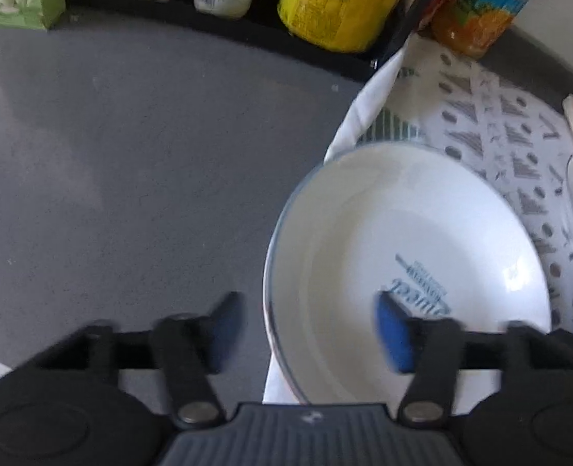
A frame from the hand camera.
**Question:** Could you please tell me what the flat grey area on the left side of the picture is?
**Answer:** It is a plain grey tabletop or counter surface.

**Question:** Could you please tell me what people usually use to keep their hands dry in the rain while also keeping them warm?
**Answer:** Waterproof gloves

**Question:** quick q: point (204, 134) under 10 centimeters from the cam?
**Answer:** No

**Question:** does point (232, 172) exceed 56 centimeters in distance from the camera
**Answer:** No

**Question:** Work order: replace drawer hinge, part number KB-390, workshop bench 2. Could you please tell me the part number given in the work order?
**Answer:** KB-390

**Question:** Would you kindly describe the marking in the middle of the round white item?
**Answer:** Small blue-grey lettering

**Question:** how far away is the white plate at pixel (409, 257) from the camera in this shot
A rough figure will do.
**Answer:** 26 centimeters

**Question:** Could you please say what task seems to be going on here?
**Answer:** The gripper seems to be positioned over a round white dish, perhaps to pick it up.

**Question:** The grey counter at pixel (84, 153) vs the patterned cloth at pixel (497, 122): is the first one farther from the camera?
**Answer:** No

